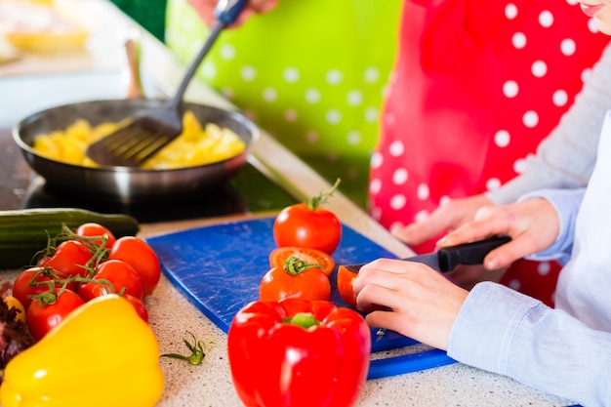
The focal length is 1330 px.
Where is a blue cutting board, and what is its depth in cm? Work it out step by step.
Location: (246, 264)
Edges: (152, 237), (451, 360)
Span in pixels = √((451 − 152)² + (360 − 237)²) = 323 px
Physical span ≈ 31.4 cm
Depth = focal length × physical span / span in pixels = 1330 × 31.4 / 323 = 129.3 cm
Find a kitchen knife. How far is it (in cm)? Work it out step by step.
Location: (454, 254)
Edges: (343, 265), (510, 238)
Span in pixels = √((510 − 343)² + (265 − 238)²) = 169 px
Physical span ≈ 16.1 cm
Depth = focal length × physical span / span in pixels = 1330 × 16.1 / 169 = 126.7 cm
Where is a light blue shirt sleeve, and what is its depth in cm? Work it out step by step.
Location: (565, 218)
Edges: (557, 260), (562, 189)
Span in pixels = √((562 − 557)² + (260 − 189)²) = 71 px
Physical span ≈ 7.1 cm
Depth = focal length × physical span / span in pixels = 1330 × 7.1 / 71 = 133.0 cm
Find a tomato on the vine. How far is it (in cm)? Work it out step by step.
Location: (308, 225)
Edges: (273, 227), (341, 223)
Span in pixels = √((341 − 273)² + (227 − 223)²) = 68 px
Physical span ≈ 6.5 cm
Depth = focal length × physical span / span in pixels = 1330 × 6.5 / 68 = 127.1 cm
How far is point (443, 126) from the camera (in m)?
1.62
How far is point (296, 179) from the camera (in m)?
1.56
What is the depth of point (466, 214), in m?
1.42
